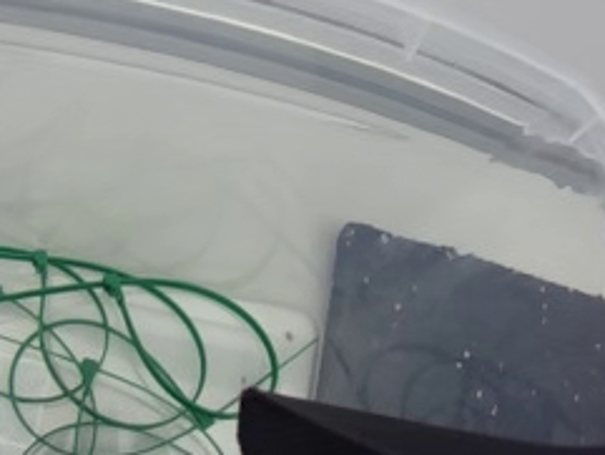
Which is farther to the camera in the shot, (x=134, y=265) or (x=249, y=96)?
(x=249, y=96)

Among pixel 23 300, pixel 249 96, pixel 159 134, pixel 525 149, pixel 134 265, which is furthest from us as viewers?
pixel 525 149

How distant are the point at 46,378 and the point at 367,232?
0.568 feet

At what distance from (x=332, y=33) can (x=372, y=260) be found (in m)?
0.127

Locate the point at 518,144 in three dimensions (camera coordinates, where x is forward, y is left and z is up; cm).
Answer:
(36.6, -15.0, 5.5)

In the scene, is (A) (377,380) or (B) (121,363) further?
(A) (377,380)

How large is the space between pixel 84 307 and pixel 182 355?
0.162 ft

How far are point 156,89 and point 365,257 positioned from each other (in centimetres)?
14.3

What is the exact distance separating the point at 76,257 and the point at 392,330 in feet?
0.520

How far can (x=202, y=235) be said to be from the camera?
0.275m

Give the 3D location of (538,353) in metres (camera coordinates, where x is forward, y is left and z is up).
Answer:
(0.314, -0.145, -0.069)

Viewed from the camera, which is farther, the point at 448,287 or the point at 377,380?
the point at 448,287

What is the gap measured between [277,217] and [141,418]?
122mm

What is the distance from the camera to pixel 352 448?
71mm

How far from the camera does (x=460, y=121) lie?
1.158ft

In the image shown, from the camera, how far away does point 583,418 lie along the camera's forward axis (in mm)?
313

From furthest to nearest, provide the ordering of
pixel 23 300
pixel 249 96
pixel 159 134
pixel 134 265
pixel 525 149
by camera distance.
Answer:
pixel 525 149 → pixel 249 96 → pixel 159 134 → pixel 134 265 → pixel 23 300

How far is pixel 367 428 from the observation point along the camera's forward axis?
0.252 feet

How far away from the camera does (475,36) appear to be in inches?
13.52

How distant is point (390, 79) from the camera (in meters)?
0.324

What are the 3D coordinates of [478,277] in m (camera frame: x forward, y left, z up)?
(0.314, -0.102, -0.027)

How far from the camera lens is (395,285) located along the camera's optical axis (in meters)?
0.291

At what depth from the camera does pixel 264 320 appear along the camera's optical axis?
0.876 feet
